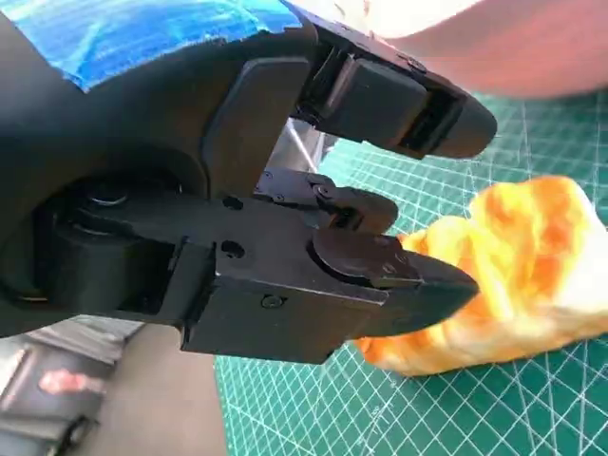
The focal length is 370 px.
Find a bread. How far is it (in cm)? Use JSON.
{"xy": [533, 239], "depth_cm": 12.2}
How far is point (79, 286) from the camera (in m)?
0.060
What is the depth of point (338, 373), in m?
0.213
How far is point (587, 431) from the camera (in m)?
0.115
